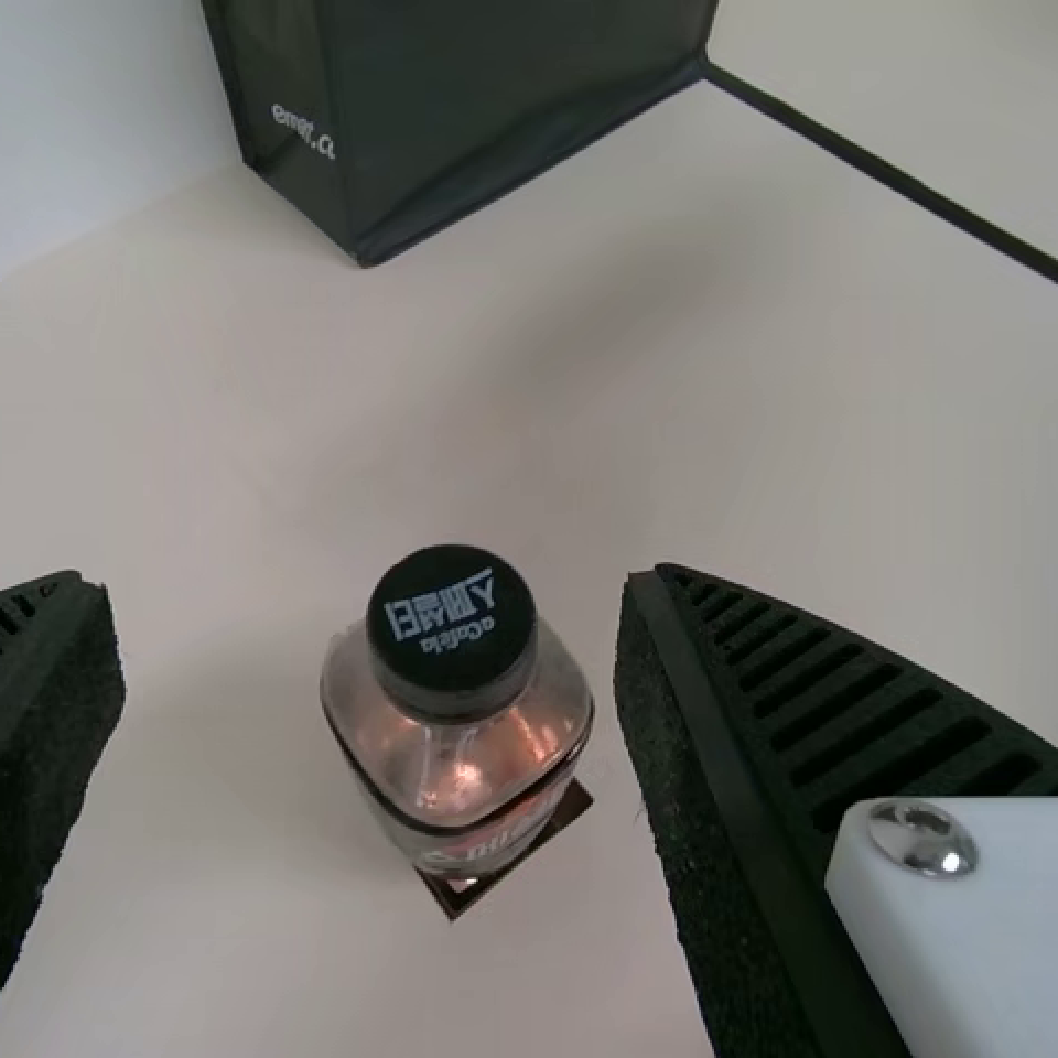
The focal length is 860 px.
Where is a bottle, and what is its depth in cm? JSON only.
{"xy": [457, 704], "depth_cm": 18.8}
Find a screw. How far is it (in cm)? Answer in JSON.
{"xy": [918, 836], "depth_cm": 6.6}
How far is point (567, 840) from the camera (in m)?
0.326
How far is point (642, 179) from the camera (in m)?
0.521
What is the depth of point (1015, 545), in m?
0.382
